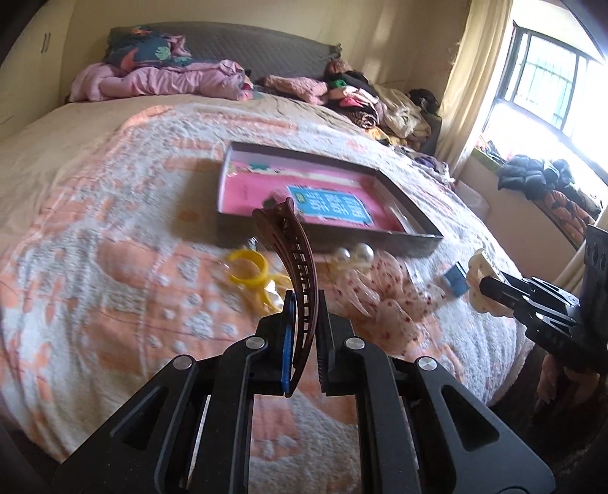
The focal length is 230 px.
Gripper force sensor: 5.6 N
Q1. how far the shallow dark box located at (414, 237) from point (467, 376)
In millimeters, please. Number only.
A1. 186

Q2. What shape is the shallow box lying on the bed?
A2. It is rectangular.

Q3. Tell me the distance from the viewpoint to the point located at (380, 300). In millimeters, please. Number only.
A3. 199

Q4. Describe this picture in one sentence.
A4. A gripper holds a dark, curved hair clip above a bed with a patterned cover, where a shallow box and some small accessories lie near piles of clothes and a window.

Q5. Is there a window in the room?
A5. Yes, there is.

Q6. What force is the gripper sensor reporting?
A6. The gripper sensor reports 5.6 N.

